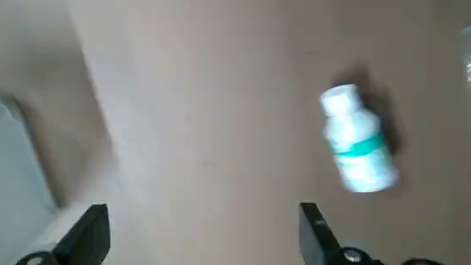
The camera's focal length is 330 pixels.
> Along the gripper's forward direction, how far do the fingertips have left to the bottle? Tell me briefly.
For the fingertips to be even with the bottle, the arm must advance 14.5 centimeters.
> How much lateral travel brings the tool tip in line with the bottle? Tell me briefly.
The off-center distance of the bottle from the gripper centerline is 12.7 centimeters right.
